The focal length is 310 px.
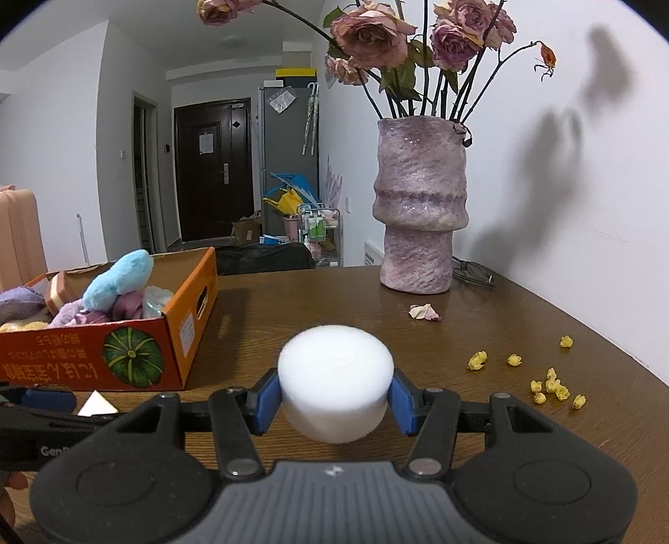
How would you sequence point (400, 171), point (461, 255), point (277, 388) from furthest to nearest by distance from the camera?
point (461, 255)
point (400, 171)
point (277, 388)

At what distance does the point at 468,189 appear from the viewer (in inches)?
23.64

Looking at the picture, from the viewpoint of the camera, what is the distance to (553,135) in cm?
33.4

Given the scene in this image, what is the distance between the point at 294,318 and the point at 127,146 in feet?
11.189

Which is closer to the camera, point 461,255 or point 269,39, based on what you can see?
point 461,255

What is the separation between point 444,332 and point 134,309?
332mm

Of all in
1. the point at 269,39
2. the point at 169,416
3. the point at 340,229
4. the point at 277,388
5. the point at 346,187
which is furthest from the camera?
the point at 269,39

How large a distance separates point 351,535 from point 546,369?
0.981 feet

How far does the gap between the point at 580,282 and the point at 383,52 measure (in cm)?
38.5

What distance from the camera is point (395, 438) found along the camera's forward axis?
0.197 metres

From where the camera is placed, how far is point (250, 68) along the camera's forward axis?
348.3 centimetres

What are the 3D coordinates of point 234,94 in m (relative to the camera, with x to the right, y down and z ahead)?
(-1.493, -3.069, 3.682)

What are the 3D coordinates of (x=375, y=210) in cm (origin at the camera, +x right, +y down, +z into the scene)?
(5.7, -13.2, 43.4)

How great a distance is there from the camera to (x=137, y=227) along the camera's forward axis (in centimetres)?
290.1

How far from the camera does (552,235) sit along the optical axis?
0.388 m

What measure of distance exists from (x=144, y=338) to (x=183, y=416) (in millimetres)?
161

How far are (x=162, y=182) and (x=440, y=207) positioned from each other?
172.24 inches

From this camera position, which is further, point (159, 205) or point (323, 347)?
point (159, 205)

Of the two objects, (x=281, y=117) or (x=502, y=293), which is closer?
(x=502, y=293)

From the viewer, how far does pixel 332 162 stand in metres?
2.092

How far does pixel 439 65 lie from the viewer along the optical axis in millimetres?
265

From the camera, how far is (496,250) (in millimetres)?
537

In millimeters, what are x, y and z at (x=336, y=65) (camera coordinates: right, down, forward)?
(2, -356, 370)
